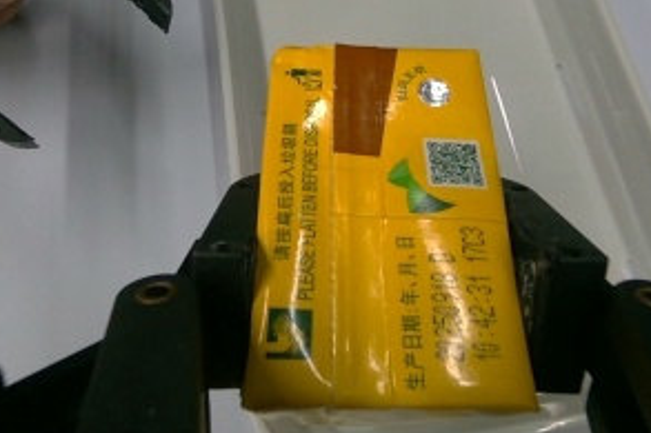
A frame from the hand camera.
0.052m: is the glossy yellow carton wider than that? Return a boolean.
false
